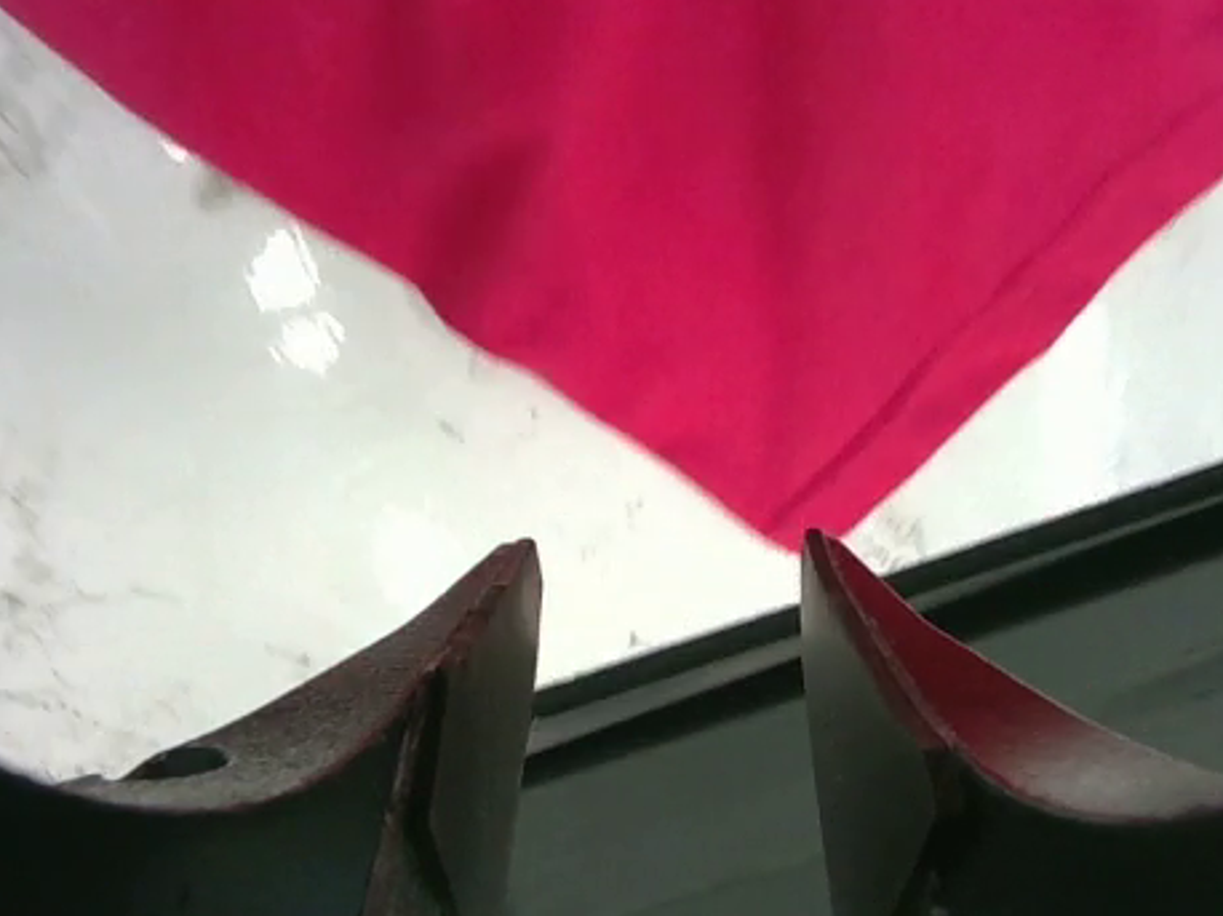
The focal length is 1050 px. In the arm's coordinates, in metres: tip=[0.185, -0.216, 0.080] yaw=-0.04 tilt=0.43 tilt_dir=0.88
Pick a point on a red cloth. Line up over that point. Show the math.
Red cloth: pixel (757, 110)
Where the gripper would land: (575, 363)
Gap right in the picture ≈ 0.034 m
Gap up in the picture ≈ 0.046 m
Picture right, in the arm's axes = (cos(yaw), sin(yaw)) = (cos(-0.04), sin(-0.04)) = (0.999, -0.040)
Picture up, in the arm's axes = (-sin(yaw), cos(yaw)) = (0.040, 0.999)
Move = gap right * picture right + gap up * picture up = 0.034 * (0.999, -0.040) + 0.046 * (0.040, 0.999) = (0.036, 0.045) m
New position = tip + move = (0.185, -0.216) + (0.036, 0.045) = (0.221, -0.171) m
Length of the move = sqrt(0.036^2 + 0.045^2) = 0.058 m
Already lined up (within 0.02 m)? 0.058 >= 0.02, so no
